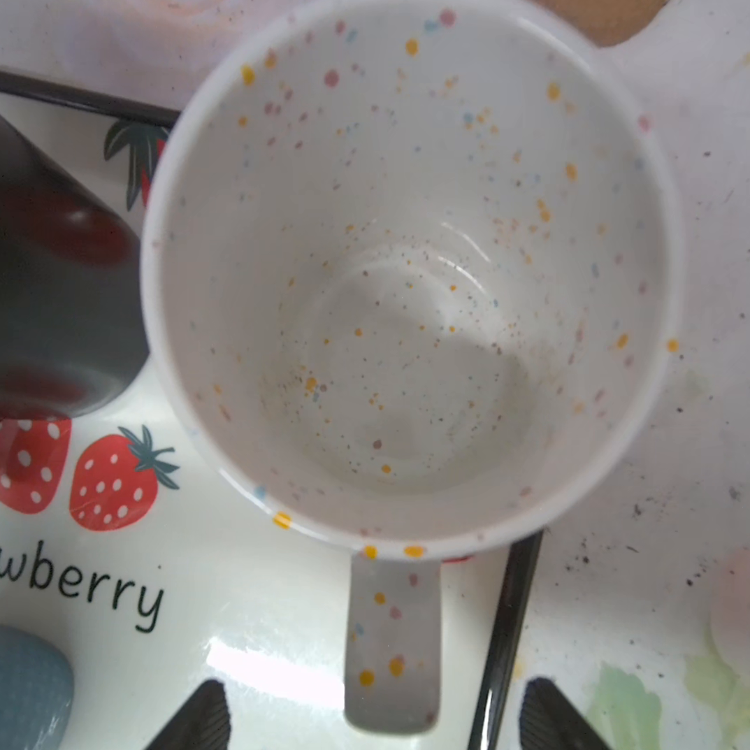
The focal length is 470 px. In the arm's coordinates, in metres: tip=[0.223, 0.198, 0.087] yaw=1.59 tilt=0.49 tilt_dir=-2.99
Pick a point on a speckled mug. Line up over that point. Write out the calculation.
Speckled mug: at (407, 284)
Going straight down, the gripper lands at: (368, 706)
Gap right in the image ≈ 0.009 m
Gap up in the image ≈ 0.102 m
Image right, in the arm's axes = (cos(yaw), sin(yaw)) = (cos(1.59), sin(1.59)) = (-0.019, 1.000)
Image up, in the arm's axes = (-sin(yaw), cos(yaw)) = (-1.000, -0.019)
Move = gap right · image right + gap up · image up = 0.009 · (-0.019, 1.000) + 0.102 · (-1.000, -0.019) = (-0.102, 0.007) m
New position = tip + move = (0.223, 0.198) + (-0.102, 0.007) = (0.121, 0.205) m
Length of the move = √((-0.102)² + 0.007²) = 0.102 m
Lined up before moving (within 0.02 m)? 0.102 ≥ 0.02, so no
